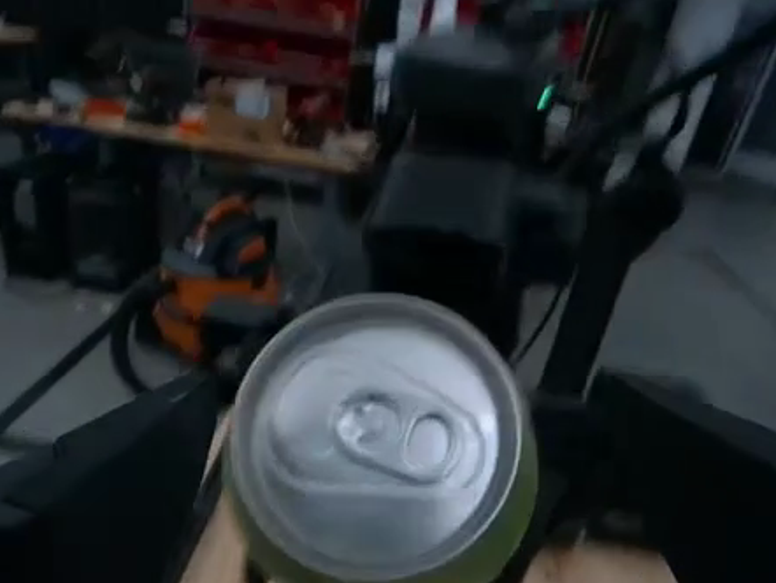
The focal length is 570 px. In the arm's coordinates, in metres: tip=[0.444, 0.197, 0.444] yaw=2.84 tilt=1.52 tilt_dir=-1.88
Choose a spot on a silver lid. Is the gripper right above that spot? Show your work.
Silver lid: pixel (374, 439)
Spot straight below the gripper: (406, 476)
Gap right in the picture ≈ -0.007 m
Gap up in the picture ≈ 0.006 m
Picture right, in the arm's axes = (cos(yaw), sin(yaw)) = (cos(2.84), sin(2.84)) = (-0.955, 0.297)
Picture up, in the arm's axes = (-sin(yaw), cos(yaw)) = (-0.297, -0.955)
Move = gap right * picture right + gap up * picture up = -0.007 * (-0.955, 0.297) + 0.006 * (-0.297, -0.955) = (0.005, -0.008) m
Goal = tip + move = (0.444, 0.197) + (0.005, -0.008) = (0.449, 0.189) m
Distance to move = sqrt(0.005^2 + (-0.008)^2) = 0.009 m
Lined up (within 0.02 m)? 0.009 < 0.02, so yes
